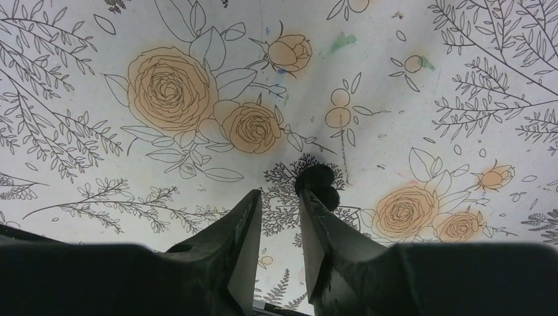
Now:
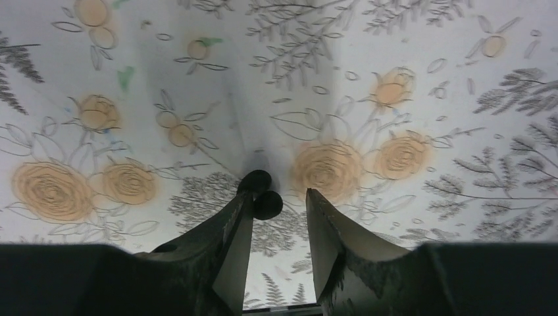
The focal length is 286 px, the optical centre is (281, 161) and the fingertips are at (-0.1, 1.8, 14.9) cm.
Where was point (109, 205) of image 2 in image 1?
[214, 136]
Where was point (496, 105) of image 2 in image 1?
[535, 225]
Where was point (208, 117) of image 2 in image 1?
[371, 117]
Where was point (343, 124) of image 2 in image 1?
[449, 183]
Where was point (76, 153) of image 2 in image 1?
[233, 72]
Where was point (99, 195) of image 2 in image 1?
[214, 121]
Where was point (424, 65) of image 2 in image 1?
[523, 174]
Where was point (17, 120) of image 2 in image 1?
[211, 4]
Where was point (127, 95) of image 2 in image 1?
[329, 56]
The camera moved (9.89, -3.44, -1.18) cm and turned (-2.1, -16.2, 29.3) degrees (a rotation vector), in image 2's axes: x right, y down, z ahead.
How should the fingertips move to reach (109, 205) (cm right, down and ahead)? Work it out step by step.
In image 1: (214, 136)
Lens distortion: small
Corrected for the turn = (214, 136) rotated by (2.1, 16.2, -29.3) degrees = (286, 142)
Parallax in x = 286 - 109 = 177 px
Pixels from centre = 286 - 281 = 5 px
Depth = (focal length * move right - pixels from centre * move ahead) / parallax = (286 * 9.89 - 5 * (-1.18)) / 177 = (2828.54 - (-5.9)) / 177 = 2834.44 / 177 = 16.0 cm
Right of the camera ≈ -9.8 cm
Down from the camera ≈ 2.5 cm
Offset = (right, down, depth) - fingertips = (-9.8, 2.5, 16.0) - (-0.1, 1.8, 14.9) = (-9.7, 0.7, 1.1) cm
Would the fingertips close on that exact spot? no
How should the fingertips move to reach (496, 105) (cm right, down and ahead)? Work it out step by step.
In image 1: (535, 225)
Lens distortion: small
Corrected for the turn = (535, 225) rotated by (2.1, 16.2, -29.3) degrees = (729, 26)
Parallax in x = 729 - 496 = 233 px
Pixels from centre = 729 - 281 = 448 px
Depth = (focal length * move right - pixels from centre * move ahead) / parallax = (286 * 9.89 - 448 * (-1.18)) / 233 = (2828.54 - (-528.64)) / 233 = 3357.18 / 233 = 14.4 cm
Right of the camera ≈ 11.0 cm
Down from the camera ≈ -2.8 cm
Offset = (right, down, depth) - fingertips = (11.0, -2.8, 14.4) - (-0.1, 1.8, 14.9) = (11.1, -4.6, -0.5) cm
Would the fingertips close on that exact spot? no
